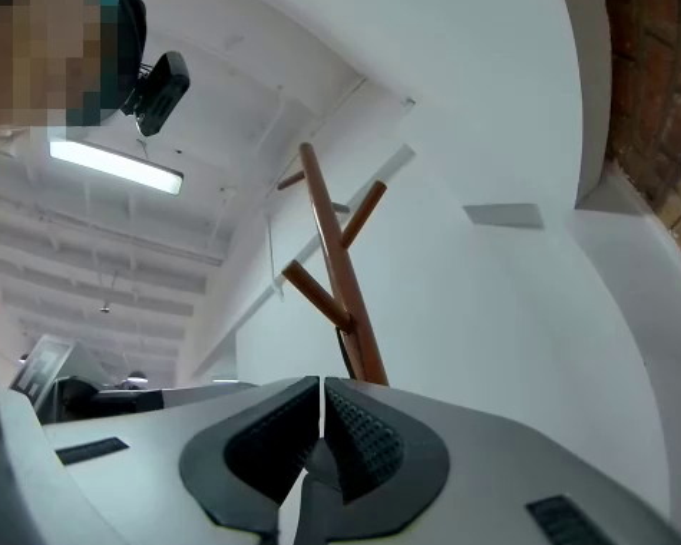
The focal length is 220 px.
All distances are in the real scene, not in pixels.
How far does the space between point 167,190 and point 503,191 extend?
2.013m

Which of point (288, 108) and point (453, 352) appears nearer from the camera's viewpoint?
point (453, 352)

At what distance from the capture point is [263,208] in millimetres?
1997

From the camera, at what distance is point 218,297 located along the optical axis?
8.438 feet

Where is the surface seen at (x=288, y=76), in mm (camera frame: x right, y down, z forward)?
(-360, -1415, 1211)

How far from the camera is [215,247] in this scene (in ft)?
8.579

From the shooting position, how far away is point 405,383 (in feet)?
2.296

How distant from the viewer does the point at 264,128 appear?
154.5cm

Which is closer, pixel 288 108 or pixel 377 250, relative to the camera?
pixel 377 250

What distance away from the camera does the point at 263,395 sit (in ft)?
0.273

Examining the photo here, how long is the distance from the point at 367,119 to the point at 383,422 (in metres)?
1.418

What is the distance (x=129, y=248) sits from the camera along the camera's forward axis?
7.325 ft

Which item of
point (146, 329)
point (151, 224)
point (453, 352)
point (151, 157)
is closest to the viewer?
point (453, 352)

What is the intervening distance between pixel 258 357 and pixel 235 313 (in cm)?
64.3

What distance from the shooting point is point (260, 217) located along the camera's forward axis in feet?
6.550

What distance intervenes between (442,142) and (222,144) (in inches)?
69.91

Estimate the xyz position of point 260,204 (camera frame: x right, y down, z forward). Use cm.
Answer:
(-83.1, -70.8, 210.0)
